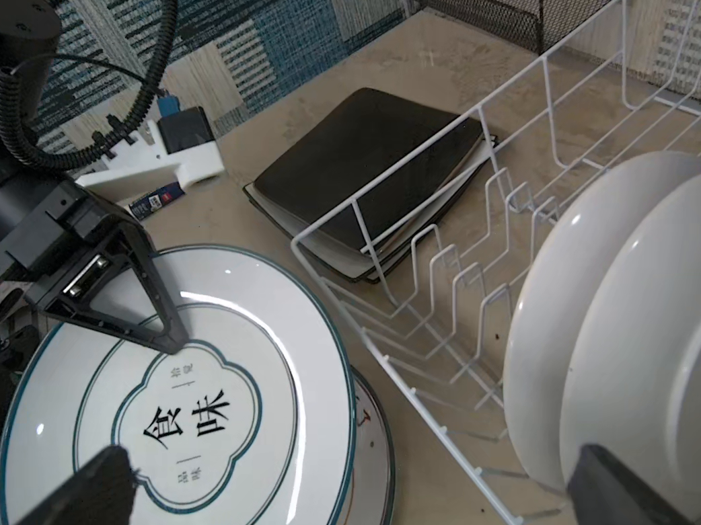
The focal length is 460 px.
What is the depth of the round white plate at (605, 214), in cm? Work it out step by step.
True size ≈ 15.6 cm
Opposite edges: (515, 450), (647, 153)
Size in pixels = √((647 - 515)² + (450 - 153)²) = 325 px
Depth = focal length · true size / size in pixels = 460 · 15.6 / 325 = 22.1 cm
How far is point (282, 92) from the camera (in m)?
0.815
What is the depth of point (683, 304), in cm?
19.8
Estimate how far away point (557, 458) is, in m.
0.224
